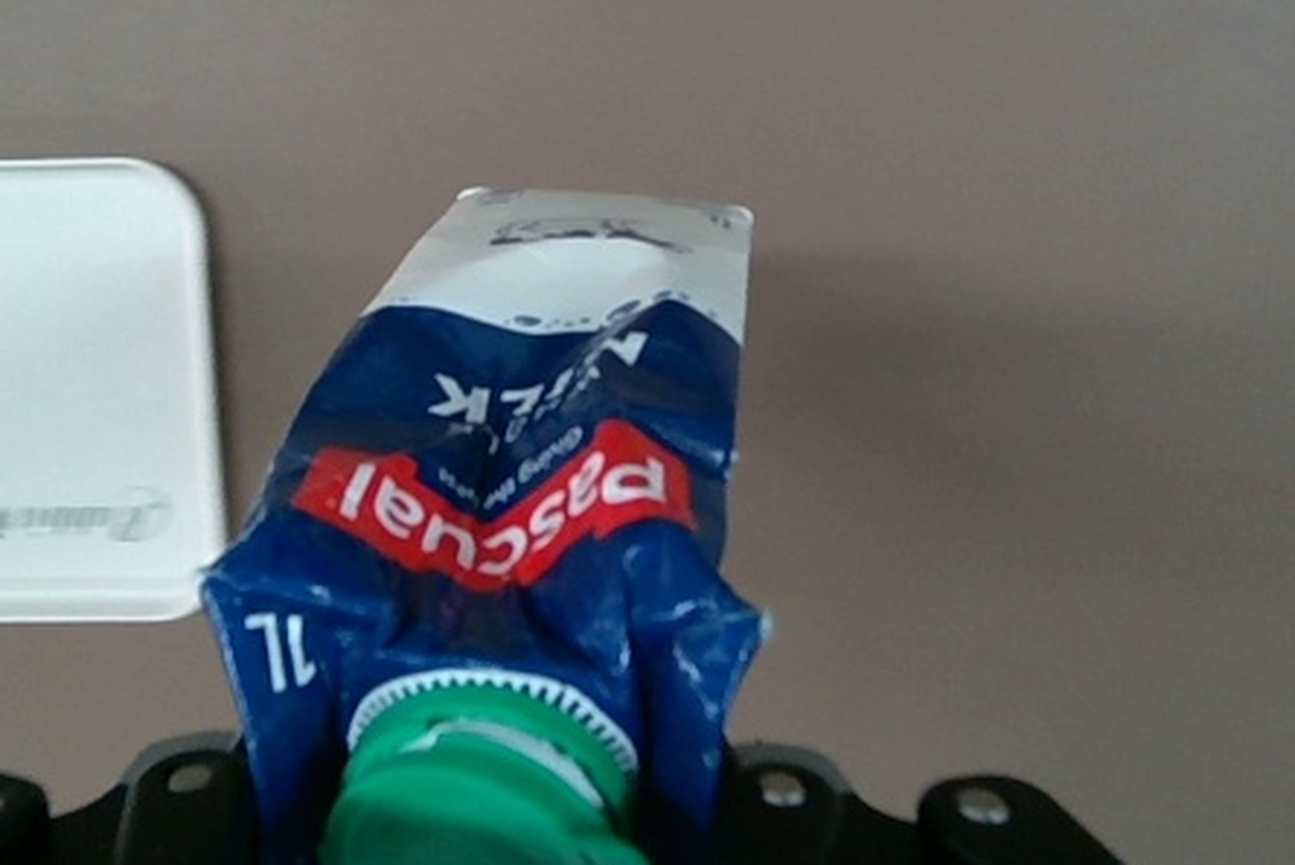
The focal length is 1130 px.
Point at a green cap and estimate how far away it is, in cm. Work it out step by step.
Position in the image: (472, 846)
Endpoints: (330, 825), (624, 825)
Span in pixels = 624 - 330 = 294 px
Physical span ≈ 2.7 cm
Depth = focal length × physical span / span in pixels = 1130 × 2.7 / 294 = 10.4 cm
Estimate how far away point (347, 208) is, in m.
0.515
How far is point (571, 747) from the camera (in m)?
0.103
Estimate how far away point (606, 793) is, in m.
0.103
